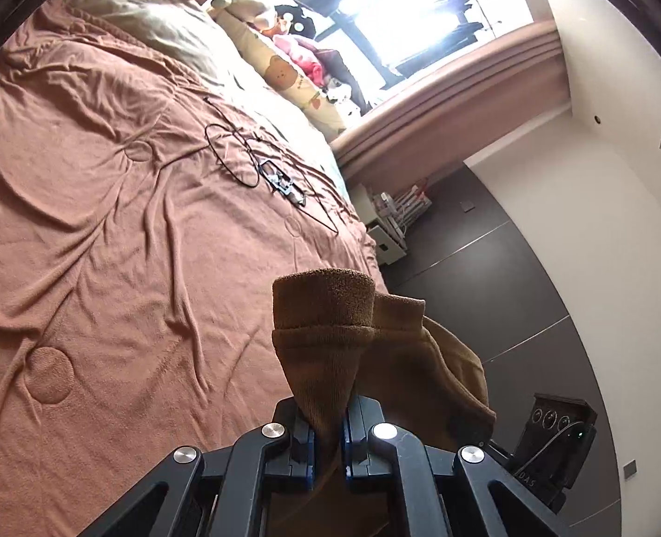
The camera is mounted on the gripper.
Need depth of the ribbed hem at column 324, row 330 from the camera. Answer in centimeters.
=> approximately 9.2 centimeters
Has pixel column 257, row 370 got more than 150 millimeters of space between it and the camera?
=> yes
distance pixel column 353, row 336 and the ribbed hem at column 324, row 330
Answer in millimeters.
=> approximately 10 millimeters
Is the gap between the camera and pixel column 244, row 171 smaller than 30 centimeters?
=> no
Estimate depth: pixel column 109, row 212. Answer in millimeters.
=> approximately 289 millimeters
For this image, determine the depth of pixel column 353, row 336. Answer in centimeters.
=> approximately 9.3 centimeters
